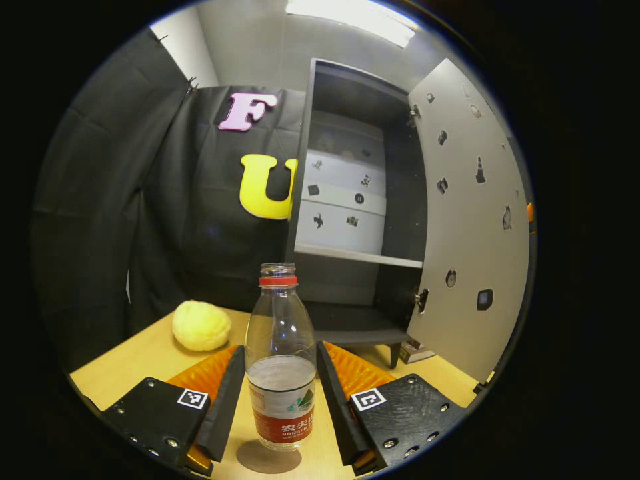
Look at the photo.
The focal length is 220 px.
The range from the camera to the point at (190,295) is 747 millimeters.
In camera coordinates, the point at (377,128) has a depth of 748 millimeters.
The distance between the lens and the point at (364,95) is 530 millimeters.
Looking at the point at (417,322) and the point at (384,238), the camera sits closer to the point at (417,322).
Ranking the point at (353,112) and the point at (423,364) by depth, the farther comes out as the point at (353,112).
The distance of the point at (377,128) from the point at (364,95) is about 234 millimeters.
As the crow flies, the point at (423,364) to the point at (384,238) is 486 millimeters.
